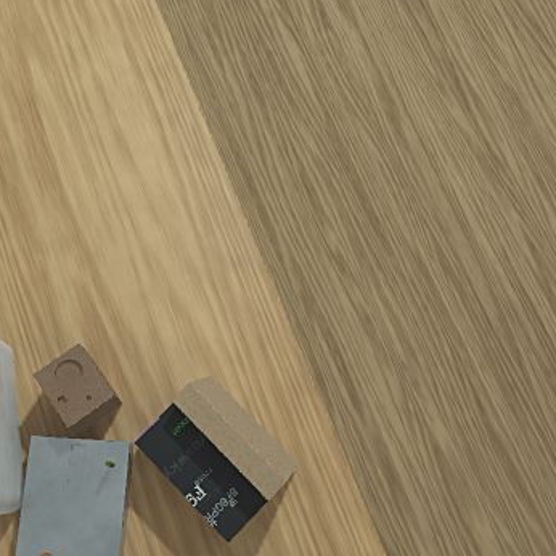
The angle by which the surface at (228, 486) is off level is 0 degrees.
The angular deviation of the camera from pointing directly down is 17 degrees.
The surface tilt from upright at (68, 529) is 90 degrees.
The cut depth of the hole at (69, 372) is 0.4 cm.
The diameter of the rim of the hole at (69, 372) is 2.6 cm.
